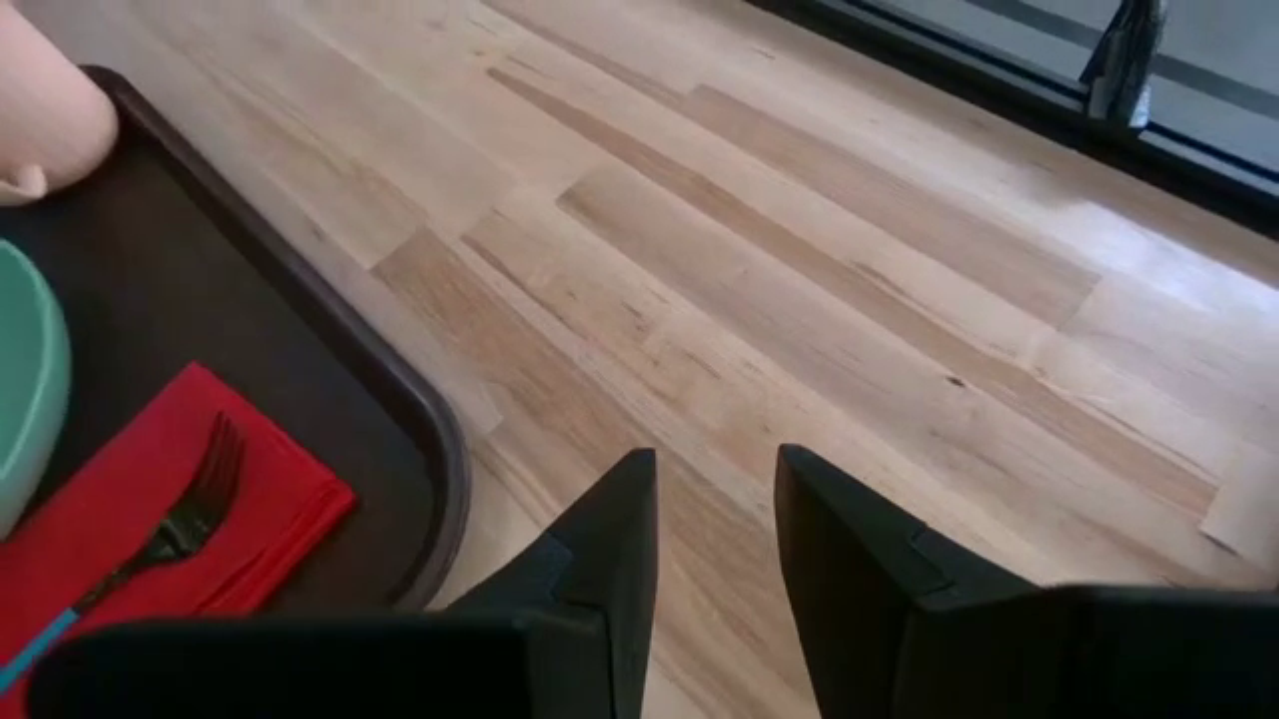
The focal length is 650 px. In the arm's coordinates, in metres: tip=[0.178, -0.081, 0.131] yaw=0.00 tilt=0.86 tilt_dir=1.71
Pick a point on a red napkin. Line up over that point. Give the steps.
Red napkin: pixel (90, 526)
Spot straight below the gripper: (742, 596)
Offset right in the image ≈ -0.269 m
Offset up in the image ≈ 0.028 m
Image right, in the arm's axes = (cos(yaw), sin(yaw)) = (cos(0.00), sin(0.00)) = (1.000, 0.000)
Image up, in the arm's axes = (-sin(yaw), cos(yaw)) = (0.000, 1.000)
Move = offset right × image right + offset up × image up = -0.269 × (1.000, 0.000) + 0.028 × (0.000, 1.000) = (-0.269, 0.028) m
Goal = tip + move = (0.178, -0.081) + (-0.269, 0.028) = (-0.091, -0.053) m
Length of the move = √((-0.269)² + 0.028²) = 0.270 m
Lined up to begin with (within 0.02 m)? 0.270 ≥ 0.02, so no
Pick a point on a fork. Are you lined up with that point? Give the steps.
Fork: pixel (188, 526)
Spot straight below the gripper: (742, 596)
Offset right in the image ≈ -0.224 m
Offset up in the image ≈ 0.027 m
Image right, in the arm's axes = (cos(yaw), sin(yaw)) = (cos(0.00), sin(0.00)) = (1.000, 0.000)
Image up, in the arm's axes = (-sin(yaw), cos(yaw)) = (0.000, 1.000)
Move = offset right × image right + offset up × image up = -0.224 × (1.000, 0.000) + 0.027 × (0.000, 1.000) = (-0.224, 0.027) m
Goal = tip + move = (0.178, -0.081) + (-0.224, 0.027) = (-0.046, -0.054) m
Length of the move = √((-0.224)² + 0.027²) = 0.226 m
Lined up (within 0.02 m)? 0.226 ≥ 0.02, so no
